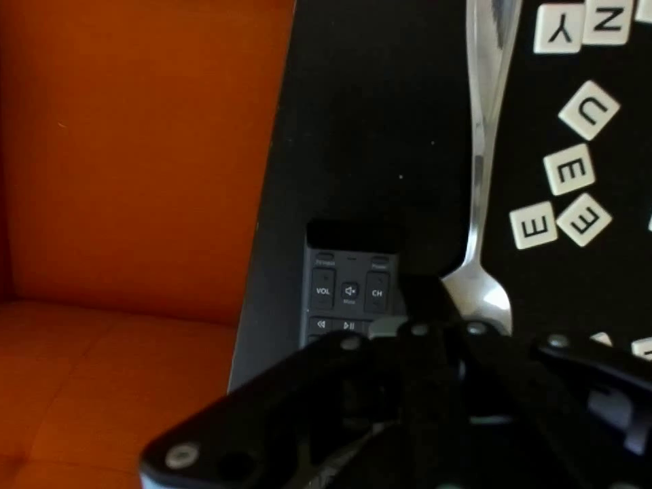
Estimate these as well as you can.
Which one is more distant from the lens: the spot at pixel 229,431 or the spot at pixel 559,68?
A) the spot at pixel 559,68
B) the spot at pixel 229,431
A
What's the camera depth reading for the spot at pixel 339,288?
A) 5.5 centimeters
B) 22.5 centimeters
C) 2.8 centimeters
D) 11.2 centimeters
B
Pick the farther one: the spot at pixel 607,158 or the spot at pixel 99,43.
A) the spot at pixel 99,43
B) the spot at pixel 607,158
A
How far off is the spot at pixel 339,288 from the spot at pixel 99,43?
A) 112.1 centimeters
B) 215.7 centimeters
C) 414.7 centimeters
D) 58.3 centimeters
D
